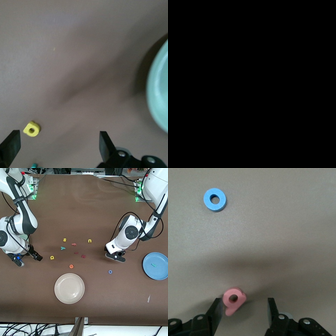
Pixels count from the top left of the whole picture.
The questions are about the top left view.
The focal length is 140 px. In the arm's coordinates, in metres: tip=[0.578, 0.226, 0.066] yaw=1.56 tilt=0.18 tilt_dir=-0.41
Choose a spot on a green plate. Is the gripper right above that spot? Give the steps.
Green plate: pixel (167, 88)
Spot straight below the gripper: (65, 108)
Offset right in the image ≈ 0.156 m
Offset up in the image ≈ 0.040 m
Image right, in the arm's axes = (cos(yaw), sin(yaw)) = (cos(1.56), sin(1.56)) = (0.011, 1.000)
Image up, in the arm's axes = (-sin(yaw), cos(yaw)) = (-1.000, 0.011)
Move = offset right × image right + offset up × image up = 0.156 × (0.011, 1.000) + 0.040 × (-1.000, 0.011) = (-0.038, 0.156) m
Target = tip + move = (0.578, 0.226) + (-0.038, 0.156) = (0.540, 0.382) m
Length of the move = √((-0.038)² + 0.156²) = 0.161 m
Lined up (within 0.02 m)? 0.161 ≥ 0.02, so no
